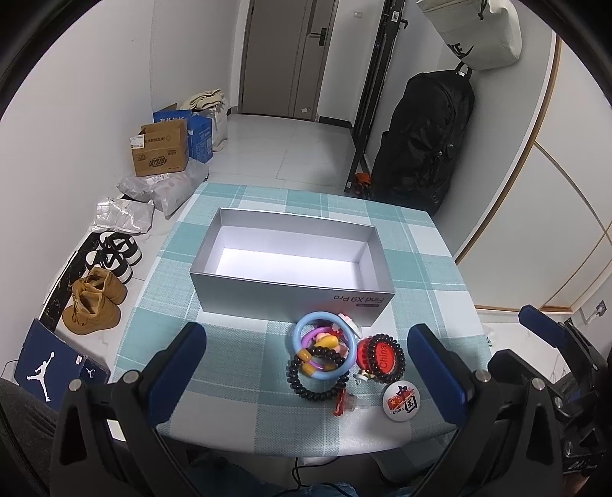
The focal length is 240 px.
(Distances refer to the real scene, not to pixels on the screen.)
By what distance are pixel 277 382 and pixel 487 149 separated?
0.587 meters

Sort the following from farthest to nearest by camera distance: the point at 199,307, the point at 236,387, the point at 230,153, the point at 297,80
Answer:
the point at 297,80 → the point at 230,153 → the point at 199,307 → the point at 236,387

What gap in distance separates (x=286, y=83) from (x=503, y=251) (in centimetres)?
240.0

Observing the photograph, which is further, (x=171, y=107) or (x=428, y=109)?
(x=171, y=107)

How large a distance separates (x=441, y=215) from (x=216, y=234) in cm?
57.9

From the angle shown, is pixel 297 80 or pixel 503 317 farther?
pixel 297 80

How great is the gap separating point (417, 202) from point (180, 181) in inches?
37.84

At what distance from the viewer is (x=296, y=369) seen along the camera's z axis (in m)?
0.191

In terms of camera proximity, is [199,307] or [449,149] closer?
[199,307]

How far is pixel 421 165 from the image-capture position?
1.591 ft

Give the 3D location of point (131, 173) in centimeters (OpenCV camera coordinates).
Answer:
(-87.0, -43.4, 88.1)

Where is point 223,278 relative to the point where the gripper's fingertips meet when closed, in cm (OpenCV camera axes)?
(-6.6, -2.0, 5.3)

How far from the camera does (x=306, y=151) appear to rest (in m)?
1.583

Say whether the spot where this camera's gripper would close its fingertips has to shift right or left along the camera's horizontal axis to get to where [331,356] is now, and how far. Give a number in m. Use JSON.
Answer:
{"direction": "right", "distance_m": 0.023}

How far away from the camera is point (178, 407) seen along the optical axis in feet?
0.502

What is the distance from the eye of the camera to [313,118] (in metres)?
2.184

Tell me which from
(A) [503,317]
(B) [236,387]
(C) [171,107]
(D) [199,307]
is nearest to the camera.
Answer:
(B) [236,387]

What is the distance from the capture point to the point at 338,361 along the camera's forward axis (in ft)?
0.610

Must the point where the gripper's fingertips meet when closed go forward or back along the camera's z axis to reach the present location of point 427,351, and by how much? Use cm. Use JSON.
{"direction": "back", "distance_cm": 4.8}

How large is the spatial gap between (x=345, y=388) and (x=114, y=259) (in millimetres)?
825

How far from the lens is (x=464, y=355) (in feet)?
0.735

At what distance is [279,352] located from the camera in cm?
21.0

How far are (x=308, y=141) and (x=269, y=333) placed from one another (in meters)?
1.842

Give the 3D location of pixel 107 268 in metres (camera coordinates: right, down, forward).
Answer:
(-0.683, 0.029, 0.598)

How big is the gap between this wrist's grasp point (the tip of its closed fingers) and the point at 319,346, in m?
0.080

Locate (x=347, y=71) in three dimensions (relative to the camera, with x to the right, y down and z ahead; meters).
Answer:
(0.418, -1.867, 1.749)

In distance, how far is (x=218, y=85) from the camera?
63.22 inches
